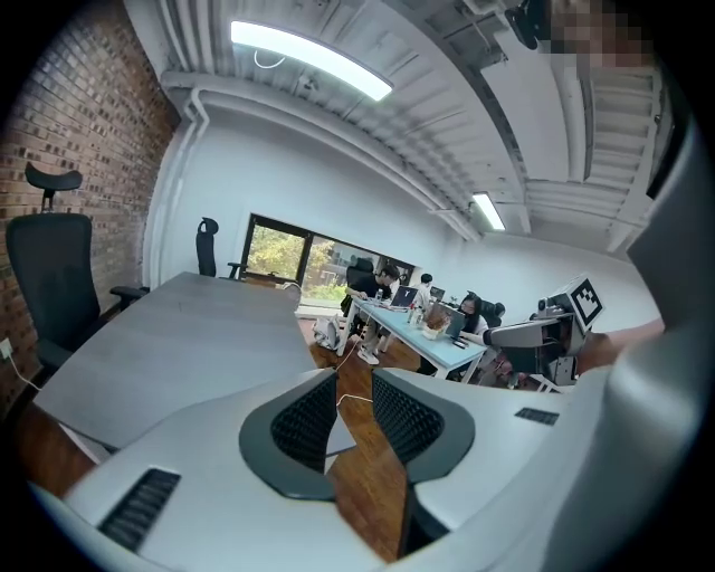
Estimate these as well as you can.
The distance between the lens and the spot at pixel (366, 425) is 107.6 centimetres.
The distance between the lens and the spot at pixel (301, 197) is 214.8 centimetres.
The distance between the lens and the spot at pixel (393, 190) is 288.4 centimetres.
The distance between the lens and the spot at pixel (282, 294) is 120.6 centimetres.
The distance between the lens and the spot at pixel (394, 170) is 191.4 centimetres.
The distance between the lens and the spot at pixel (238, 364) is 44.3 centimetres.
